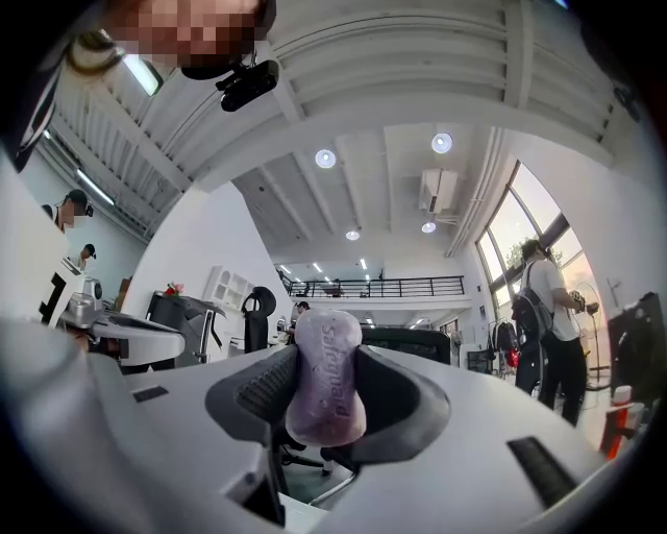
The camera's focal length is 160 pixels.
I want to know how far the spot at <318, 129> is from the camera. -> 98cm.
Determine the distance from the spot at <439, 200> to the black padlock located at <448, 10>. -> I can't see the black padlock here.
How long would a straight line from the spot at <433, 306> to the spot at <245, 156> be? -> 601cm.
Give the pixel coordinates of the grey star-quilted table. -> I can't see the grey star-quilted table here.
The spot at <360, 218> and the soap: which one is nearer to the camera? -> The soap.
